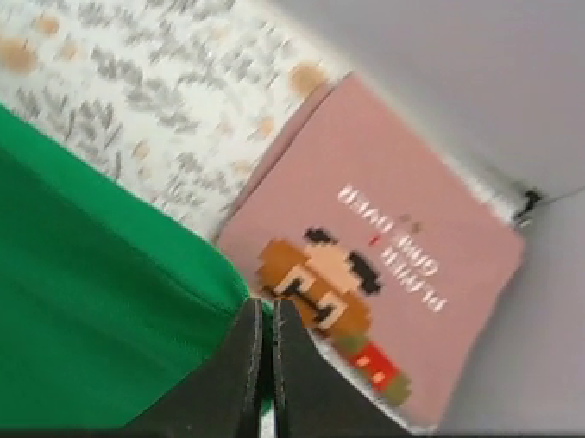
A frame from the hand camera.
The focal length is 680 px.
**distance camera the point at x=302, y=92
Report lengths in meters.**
That's 0.632 m.

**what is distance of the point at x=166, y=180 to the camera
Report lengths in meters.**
Roughly 0.555 m from the viewpoint.

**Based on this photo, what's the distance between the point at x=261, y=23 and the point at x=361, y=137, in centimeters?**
Just about 14.2 cm.

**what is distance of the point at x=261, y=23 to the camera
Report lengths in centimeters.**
Roughly 63.2 cm from the viewpoint.

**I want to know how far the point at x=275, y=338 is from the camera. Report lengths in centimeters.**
11.7 cm from the camera.

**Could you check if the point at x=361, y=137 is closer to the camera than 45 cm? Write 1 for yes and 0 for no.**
0

